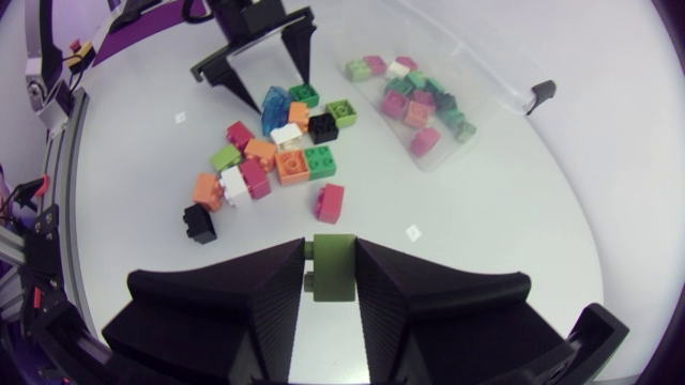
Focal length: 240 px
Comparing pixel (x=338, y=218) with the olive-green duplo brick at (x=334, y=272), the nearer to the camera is the olive-green duplo brick at (x=334, y=272).
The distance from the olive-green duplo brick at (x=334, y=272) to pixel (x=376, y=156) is 8.9 inches.
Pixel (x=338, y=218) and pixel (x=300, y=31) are 8.8 inches apart.
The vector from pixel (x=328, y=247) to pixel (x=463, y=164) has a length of 12.0 inches.
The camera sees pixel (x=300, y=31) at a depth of 9.8 inches.
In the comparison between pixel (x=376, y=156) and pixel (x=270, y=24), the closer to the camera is pixel (x=270, y=24).
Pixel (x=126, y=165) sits 9.7 inches from the camera.
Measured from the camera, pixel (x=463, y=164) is 12.9 inches away.
